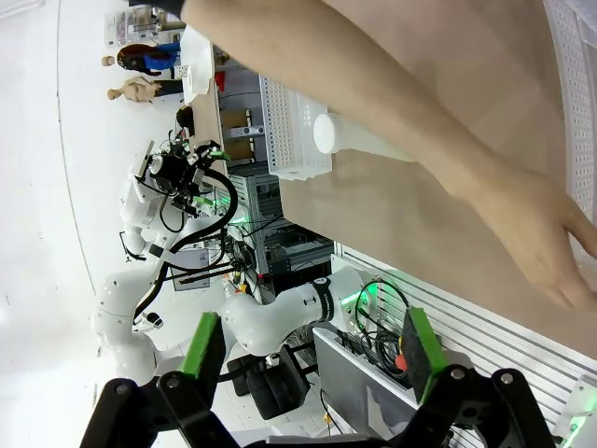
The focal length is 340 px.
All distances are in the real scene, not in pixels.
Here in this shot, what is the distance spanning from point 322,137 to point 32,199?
4.496m

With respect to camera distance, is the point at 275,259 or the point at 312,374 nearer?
the point at 275,259

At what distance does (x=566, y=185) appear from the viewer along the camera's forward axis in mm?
291

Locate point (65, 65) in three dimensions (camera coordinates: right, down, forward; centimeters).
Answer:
(-299.8, -207.6, 325.5)

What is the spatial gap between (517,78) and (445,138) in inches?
7.45

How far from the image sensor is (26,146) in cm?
320.7

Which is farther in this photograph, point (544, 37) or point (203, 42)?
point (203, 42)

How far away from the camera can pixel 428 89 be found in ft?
1.470

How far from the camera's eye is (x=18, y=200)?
3249 mm

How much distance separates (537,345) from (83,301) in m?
4.738

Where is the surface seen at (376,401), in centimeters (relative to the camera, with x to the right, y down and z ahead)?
(22.6, 51.5, 90.3)

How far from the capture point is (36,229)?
341.9 cm

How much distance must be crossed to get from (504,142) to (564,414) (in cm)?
49.6

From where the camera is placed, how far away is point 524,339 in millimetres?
500

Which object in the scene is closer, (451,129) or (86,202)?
(451,129)

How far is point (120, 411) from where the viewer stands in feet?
0.293

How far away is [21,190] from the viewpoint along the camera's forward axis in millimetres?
3262

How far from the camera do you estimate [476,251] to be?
43.8 centimetres

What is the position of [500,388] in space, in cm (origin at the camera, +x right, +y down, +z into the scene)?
(6.8, 5.5, 9.3)

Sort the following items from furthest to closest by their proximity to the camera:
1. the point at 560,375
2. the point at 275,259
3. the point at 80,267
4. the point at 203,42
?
the point at 80,267 > the point at 275,259 > the point at 203,42 > the point at 560,375

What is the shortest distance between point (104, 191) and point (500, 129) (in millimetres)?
4395

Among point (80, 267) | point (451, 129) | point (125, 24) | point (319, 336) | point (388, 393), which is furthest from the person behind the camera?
point (80, 267)

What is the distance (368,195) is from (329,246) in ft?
5.450
